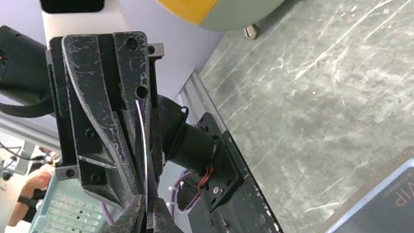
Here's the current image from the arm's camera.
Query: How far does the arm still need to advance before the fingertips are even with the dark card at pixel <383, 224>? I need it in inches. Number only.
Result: 1.3
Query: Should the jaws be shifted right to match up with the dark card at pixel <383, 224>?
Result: Yes.
